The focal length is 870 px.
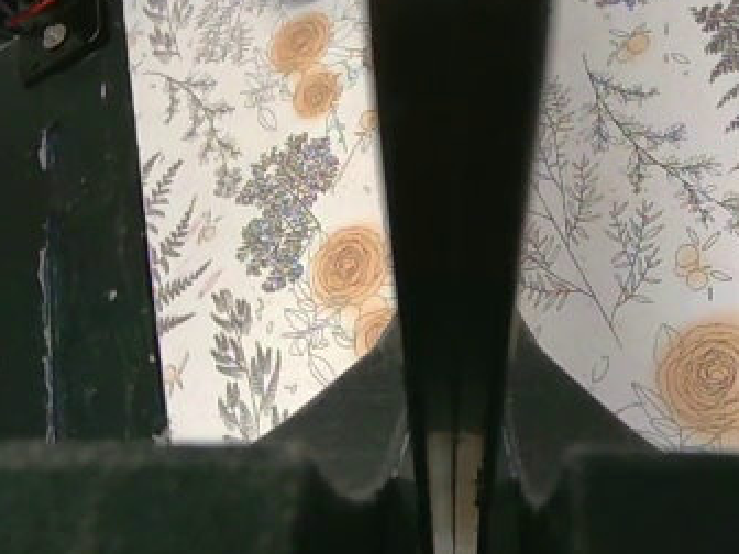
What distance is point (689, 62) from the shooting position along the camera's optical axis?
348 mm

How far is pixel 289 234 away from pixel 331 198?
0.027 m

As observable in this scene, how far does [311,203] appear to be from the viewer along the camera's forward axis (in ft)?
1.395

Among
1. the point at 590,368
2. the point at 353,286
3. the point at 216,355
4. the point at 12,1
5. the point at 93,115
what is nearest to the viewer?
the point at 590,368

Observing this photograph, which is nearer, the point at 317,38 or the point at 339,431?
the point at 339,431

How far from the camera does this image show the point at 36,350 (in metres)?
0.486

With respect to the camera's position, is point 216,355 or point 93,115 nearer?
point 216,355

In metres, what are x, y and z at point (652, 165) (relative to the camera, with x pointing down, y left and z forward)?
(-0.045, -0.115, 0.341)

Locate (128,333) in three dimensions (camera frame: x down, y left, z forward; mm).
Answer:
(27, 120, 457)

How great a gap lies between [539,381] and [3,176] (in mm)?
533

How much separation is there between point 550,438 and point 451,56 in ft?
0.151

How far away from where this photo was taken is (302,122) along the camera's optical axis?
44.9cm

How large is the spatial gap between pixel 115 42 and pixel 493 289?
549 millimetres

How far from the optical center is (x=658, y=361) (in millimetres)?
312

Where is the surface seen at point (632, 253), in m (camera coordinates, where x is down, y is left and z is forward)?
(-0.009, -0.103, 0.332)

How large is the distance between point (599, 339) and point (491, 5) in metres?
0.295

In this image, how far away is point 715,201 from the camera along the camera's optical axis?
32.1 centimetres

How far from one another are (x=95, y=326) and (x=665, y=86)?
310mm

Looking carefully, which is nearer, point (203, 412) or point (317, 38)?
point (203, 412)

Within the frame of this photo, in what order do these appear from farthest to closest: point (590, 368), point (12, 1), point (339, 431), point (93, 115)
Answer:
point (12, 1), point (93, 115), point (590, 368), point (339, 431)

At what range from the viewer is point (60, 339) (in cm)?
48.0

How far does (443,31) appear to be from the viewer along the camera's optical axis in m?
0.047

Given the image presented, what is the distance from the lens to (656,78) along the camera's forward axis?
35.4cm
